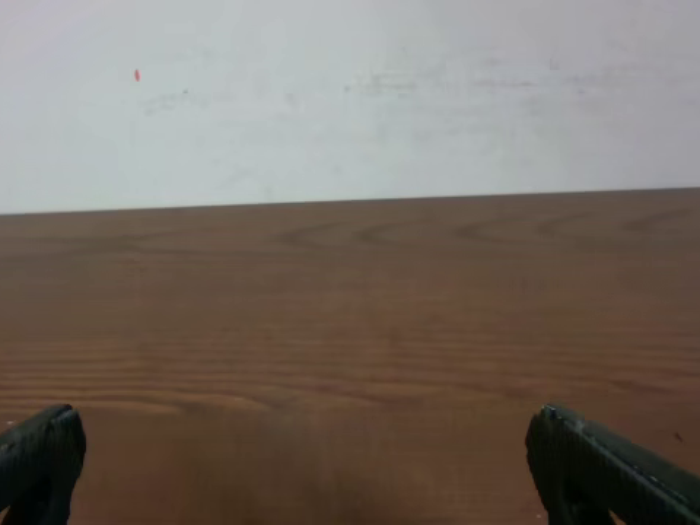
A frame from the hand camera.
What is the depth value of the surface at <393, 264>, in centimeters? The camera is 48 cm from the surface at <393, 264>.
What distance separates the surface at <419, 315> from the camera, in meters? Roughly 0.41 m from the viewpoint.
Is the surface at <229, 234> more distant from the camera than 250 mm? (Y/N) Y
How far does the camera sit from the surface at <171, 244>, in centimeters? Somewhere near 52 cm.
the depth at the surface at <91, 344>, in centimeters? Around 37 cm.
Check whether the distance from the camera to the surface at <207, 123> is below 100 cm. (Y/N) Y
